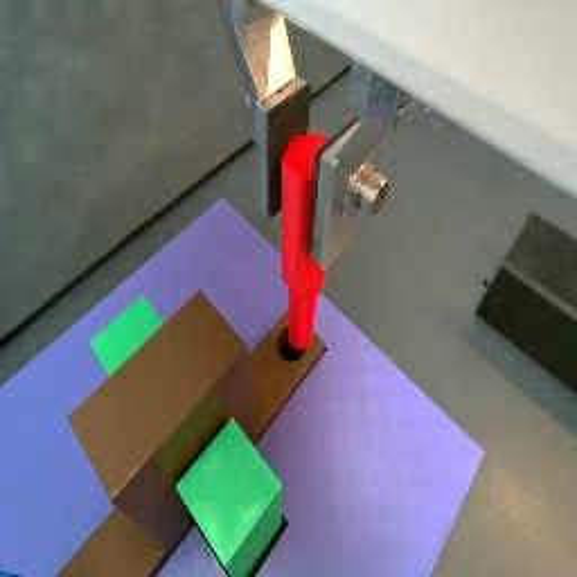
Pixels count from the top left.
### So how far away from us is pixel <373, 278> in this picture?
32.7 centimetres, roughly.

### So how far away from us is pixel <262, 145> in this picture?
13.7 centimetres, roughly.

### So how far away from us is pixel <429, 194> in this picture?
38.2 centimetres, roughly.

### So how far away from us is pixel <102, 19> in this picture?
32.0 centimetres, roughly.

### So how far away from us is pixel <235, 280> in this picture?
25.5 centimetres, roughly.

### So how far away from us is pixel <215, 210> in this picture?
28.7 centimetres, roughly.

